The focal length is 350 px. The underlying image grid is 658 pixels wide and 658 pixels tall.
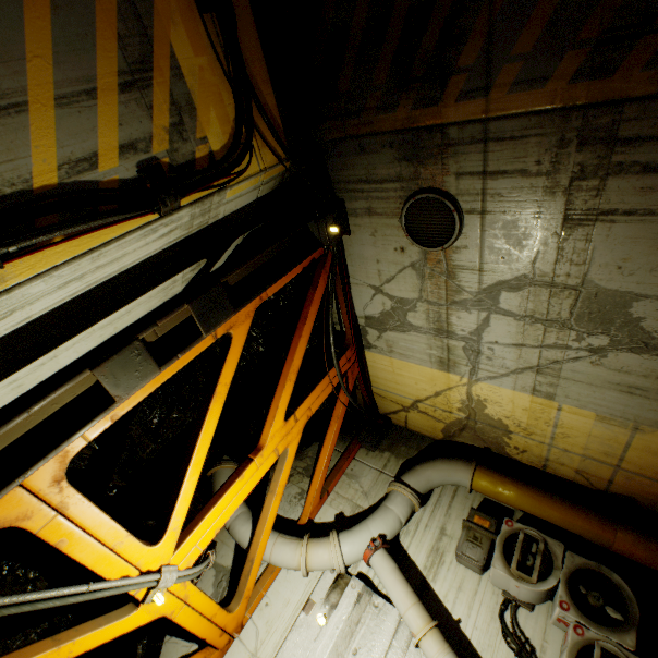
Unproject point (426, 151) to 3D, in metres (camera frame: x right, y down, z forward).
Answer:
(1.15, -2.08, 4.08)

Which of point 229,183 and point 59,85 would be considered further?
point 229,183

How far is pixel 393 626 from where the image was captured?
4.95 metres

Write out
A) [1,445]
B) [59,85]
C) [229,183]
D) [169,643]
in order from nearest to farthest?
1. [59,85]
2. [1,445]
3. [229,183]
4. [169,643]

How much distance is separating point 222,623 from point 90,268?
5350 millimetres

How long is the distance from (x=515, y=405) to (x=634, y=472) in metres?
1.78

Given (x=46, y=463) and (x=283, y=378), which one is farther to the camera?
(x=283, y=378)

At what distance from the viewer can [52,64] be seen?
8.07 ft

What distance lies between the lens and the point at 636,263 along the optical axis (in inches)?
140

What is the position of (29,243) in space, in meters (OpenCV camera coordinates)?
(-2.12, -0.61, 2.49)

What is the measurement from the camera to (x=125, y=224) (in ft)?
9.95

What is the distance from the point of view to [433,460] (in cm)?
642

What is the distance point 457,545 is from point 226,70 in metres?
7.03

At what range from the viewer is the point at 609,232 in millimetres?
3529

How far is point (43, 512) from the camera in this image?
2981 millimetres

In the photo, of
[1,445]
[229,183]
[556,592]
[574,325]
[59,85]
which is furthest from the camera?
[556,592]

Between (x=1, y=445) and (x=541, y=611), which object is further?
(x=541, y=611)

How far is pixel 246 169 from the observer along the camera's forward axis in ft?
12.4

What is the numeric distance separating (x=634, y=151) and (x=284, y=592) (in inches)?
294

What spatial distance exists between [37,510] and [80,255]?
216cm

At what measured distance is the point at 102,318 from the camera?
3.76m

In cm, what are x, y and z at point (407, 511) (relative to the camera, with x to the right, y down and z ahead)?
(135, 310, 591)

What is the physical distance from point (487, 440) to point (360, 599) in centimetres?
344
